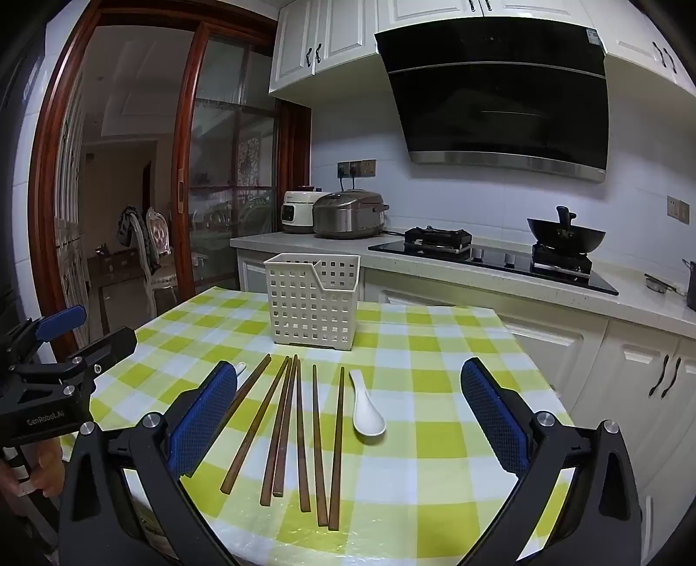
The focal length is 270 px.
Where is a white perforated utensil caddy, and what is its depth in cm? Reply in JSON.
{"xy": [312, 289], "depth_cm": 41.8}
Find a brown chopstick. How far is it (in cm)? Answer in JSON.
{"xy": [233, 472], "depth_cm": 20.1}
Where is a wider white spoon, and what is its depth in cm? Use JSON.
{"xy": [368, 421], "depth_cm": 27.2}
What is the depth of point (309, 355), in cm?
43.0
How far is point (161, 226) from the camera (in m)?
2.724
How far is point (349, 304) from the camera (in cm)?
41.8
